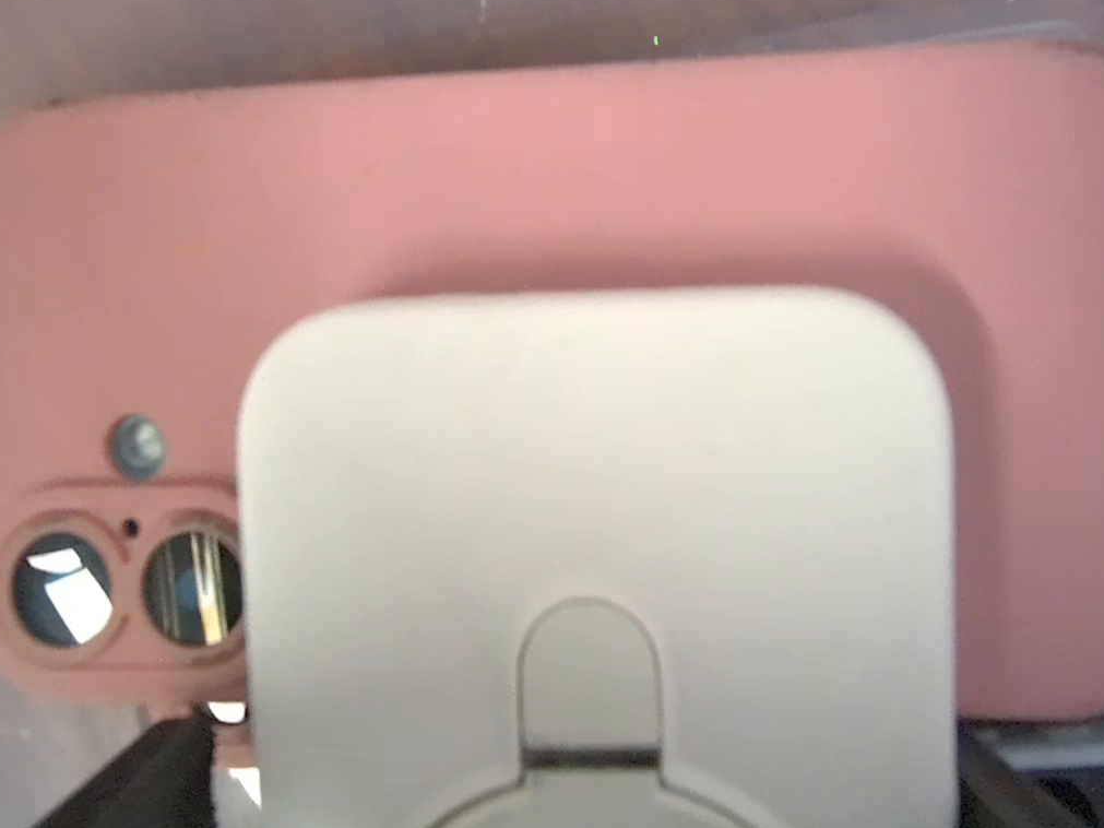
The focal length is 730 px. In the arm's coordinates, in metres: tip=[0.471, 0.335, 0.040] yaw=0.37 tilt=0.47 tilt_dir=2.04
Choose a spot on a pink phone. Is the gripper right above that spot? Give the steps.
Pink phone: pixel (463, 199)
Going straight down, the gripper lands at: (516, 685)
Gap right in the picture ≈ -0.006 m
Gap up in the picture ≈ 0.067 m
Picture right, in the arm's axes = (cos(yaw), sin(yaw)) = (cos(0.37), sin(0.37)) = (0.932, 0.362)
Picture up, in the arm's axes = (-sin(yaw), cos(yaw)) = (-0.362, 0.932)
Move = gap right × picture right + gap up × picture up = -0.006 × (0.932, 0.362) + 0.067 × (-0.362, 0.932) = (-0.030, 0.060) m
Goal = tip + move = (0.471, 0.335) + (-0.030, 0.060) = (0.441, 0.395) m
Distance to move = √((-0.030)² + 0.060²) = 0.067 m
Lined up (within 0.02 m)? 0.067 ≥ 0.02, so no
